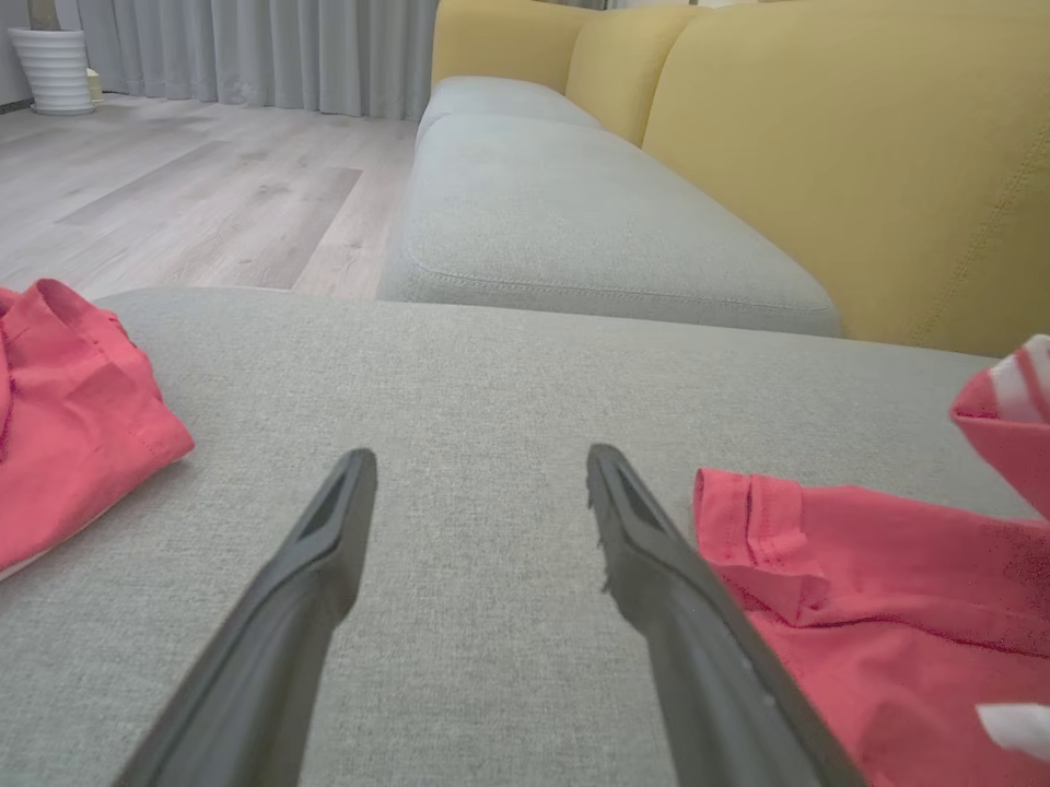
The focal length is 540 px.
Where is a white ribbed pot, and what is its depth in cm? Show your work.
Location: (53, 56)
Edge pixels: (25, 74), (86, 66)
Span in the image = √((86 − 25)² + (74 − 66)²) = 62 px
Physical span ≈ 28.3 cm
Distance from the camera = focal length × physical span / span in the image = 540 × 28.3 / 62 = 246.5 cm
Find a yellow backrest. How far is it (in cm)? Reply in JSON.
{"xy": [932, 138], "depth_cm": 57.6}
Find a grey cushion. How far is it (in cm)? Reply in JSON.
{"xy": [3, 690], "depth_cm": 16.5}
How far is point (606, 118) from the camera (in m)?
1.753
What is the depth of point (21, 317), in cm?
26.3
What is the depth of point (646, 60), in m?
1.453
